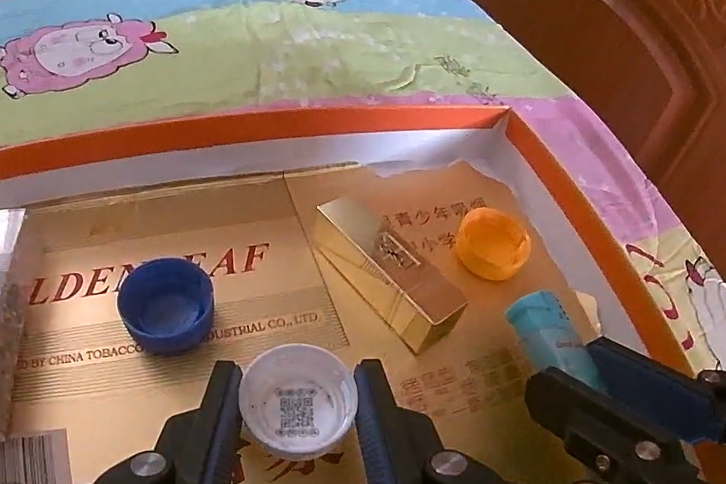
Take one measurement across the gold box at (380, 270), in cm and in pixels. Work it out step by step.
Actual size ~ 2.4 cm
Endpoints: (357, 292), (408, 245)
Size in the image = sqrt((408 - 357)**2 + (292 - 245)**2) = 69 px
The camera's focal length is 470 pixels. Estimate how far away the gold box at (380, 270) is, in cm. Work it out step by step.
Distance = focal length * actual size / size in the image = 470 * 2.4 / 69 = 16.3 cm
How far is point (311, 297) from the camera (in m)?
0.162
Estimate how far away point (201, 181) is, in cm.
18.9
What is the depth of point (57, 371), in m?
0.133
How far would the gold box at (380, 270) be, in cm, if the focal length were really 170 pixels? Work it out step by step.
Distance = focal length * actual size / size in the image = 170 * 2.4 / 69 = 5.9 cm
